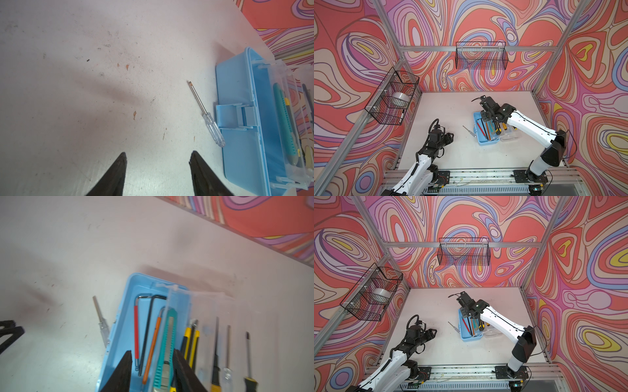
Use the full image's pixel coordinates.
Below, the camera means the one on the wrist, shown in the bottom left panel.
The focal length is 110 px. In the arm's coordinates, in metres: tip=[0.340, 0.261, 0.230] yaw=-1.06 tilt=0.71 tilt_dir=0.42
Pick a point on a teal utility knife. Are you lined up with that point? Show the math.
Teal utility knife: at (169, 334)
Going straight down, the gripper lands at: (144, 332)
Offset right in the picture ≈ 0.050 m
Offset up in the picture ≈ 0.002 m
Picture right, in the arm's axes = (cos(yaw), sin(yaw)) = (cos(-1.06), sin(-1.06)) = (0.489, -0.872)
Picture up, in the arm's axes = (-sin(yaw), cos(yaw)) = (0.872, 0.489)
Move = offset right × picture right + offset up × picture up = 0.050 × (0.489, -0.872) + 0.002 × (0.872, 0.489) = (0.026, -0.043) m
Target = tip + move = (0.340, 0.261) + (0.026, -0.043) = (0.366, 0.218) m
Distance to move = √(0.026² + (-0.043)²) = 0.050 m
Lined up (within 0.02 m)? 0.050 ≥ 0.02, so no
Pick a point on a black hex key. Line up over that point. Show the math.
Black hex key: at (147, 331)
Going straight down, the gripper lands at: (144, 332)
Offset right in the picture ≈ 0.009 m
Offset up in the picture ≈ 0.002 m
Picture right, in the arm's axes = (cos(yaw), sin(yaw)) = (cos(-1.06), sin(-1.06)) = (0.489, -0.872)
Picture up, in the arm's axes = (-sin(yaw), cos(yaw)) = (0.872, 0.489)
Move = offset right × picture right + offset up × picture up = 0.009 × (0.489, -0.872) + 0.002 × (0.872, 0.489) = (0.006, -0.007) m
Target = tip + move = (0.340, 0.261) + (0.006, -0.007) = (0.346, 0.254) m
Distance to move = √(0.006² + (-0.007)²) = 0.009 m
Lined up to begin with (within 0.02 m)? 0.009 < 0.02, so yes
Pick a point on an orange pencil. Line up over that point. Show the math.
Orange pencil: at (153, 345)
Going straight down, the gripper lands at: (144, 332)
Offset right in the picture ≈ 0.027 m
Offset up in the picture ≈ -0.030 m
Picture right, in the arm's axes = (cos(yaw), sin(yaw)) = (cos(-1.06), sin(-1.06)) = (0.489, -0.872)
Picture up, in the arm's axes = (-sin(yaw), cos(yaw)) = (0.872, 0.489)
Move = offset right × picture right + offset up × picture up = 0.027 × (0.489, -0.872) + (-0.030) × (0.872, 0.489) = (-0.013, -0.038) m
Target = tip + move = (0.340, 0.261) + (-0.013, -0.038) = (0.327, 0.223) m
Distance to move = √((-0.013)² + (-0.038)²) = 0.040 m
Lined up to begin with (within 0.02 m)? 0.040 ≥ 0.02, so no
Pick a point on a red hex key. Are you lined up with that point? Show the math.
Red hex key: at (136, 331)
Going straight down, the gripper lands at: (144, 332)
Offset right in the picture ≈ -0.020 m
Offset up in the picture ≈ 0.002 m
Picture right, in the arm's axes = (cos(yaw), sin(yaw)) = (cos(-1.06), sin(-1.06)) = (0.489, -0.872)
Picture up, in the arm's axes = (-sin(yaw), cos(yaw)) = (0.872, 0.489)
Move = offset right × picture right + offset up × picture up = -0.020 × (0.489, -0.872) + 0.002 × (0.872, 0.489) = (-0.008, 0.018) m
Target = tip + move = (0.340, 0.261) + (-0.008, 0.018) = (0.332, 0.279) m
Distance to move = √((-0.008)² + 0.018²) = 0.01970 m
Lined up (within 0.02 m)? 0.01970 < 0.02, so yes
